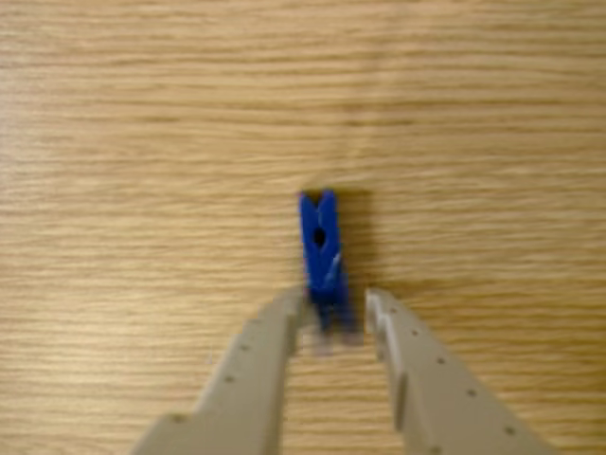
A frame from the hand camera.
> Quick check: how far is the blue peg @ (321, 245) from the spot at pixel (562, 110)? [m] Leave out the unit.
0.074
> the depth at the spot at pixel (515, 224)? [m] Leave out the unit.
0.105
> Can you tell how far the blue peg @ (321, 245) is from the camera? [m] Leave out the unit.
0.105
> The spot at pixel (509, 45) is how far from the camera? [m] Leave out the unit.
0.090
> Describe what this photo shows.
A small blue object that looks like a clothes peg rests on a wooden surface with light brown grain. Two pale, blurry gripper fingers reach in from the bottom of the photo, on either side of the object's lower end.
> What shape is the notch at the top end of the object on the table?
It is V-shaped.
